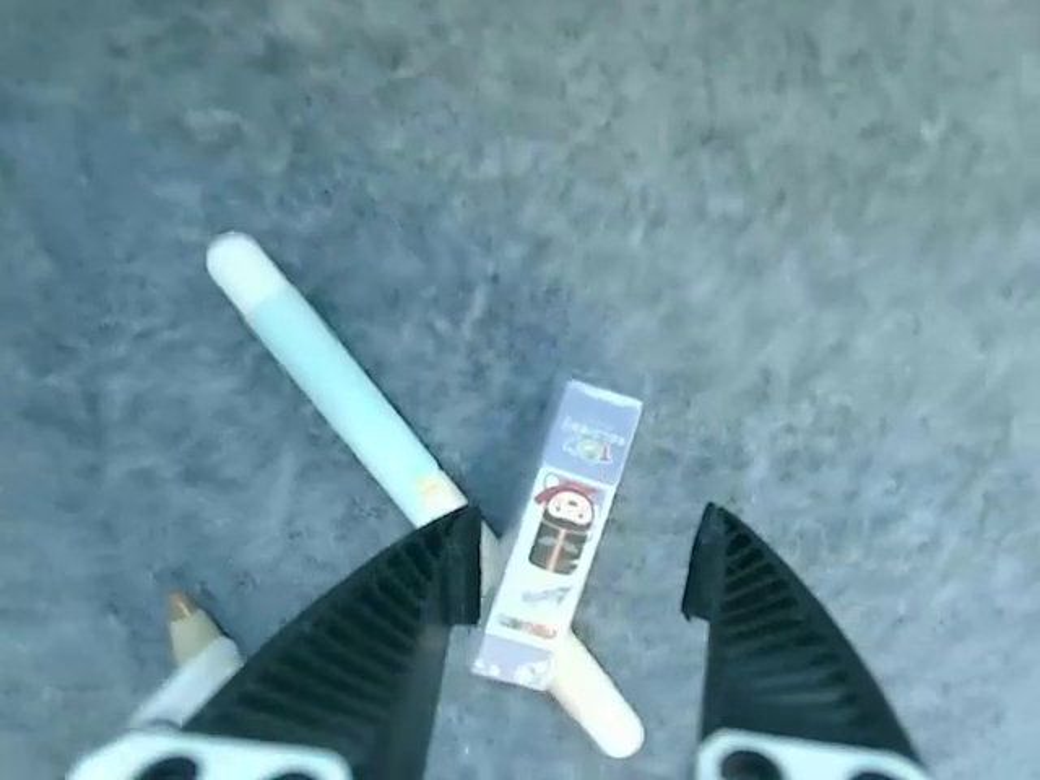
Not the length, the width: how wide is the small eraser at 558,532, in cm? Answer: 1.6 centimetres
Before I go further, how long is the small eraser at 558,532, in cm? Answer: 5.9 centimetres
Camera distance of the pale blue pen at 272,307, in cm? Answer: 14.9 centimetres
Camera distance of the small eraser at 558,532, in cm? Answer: 14.2 centimetres
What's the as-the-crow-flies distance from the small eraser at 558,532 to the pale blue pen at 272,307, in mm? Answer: 73 millimetres
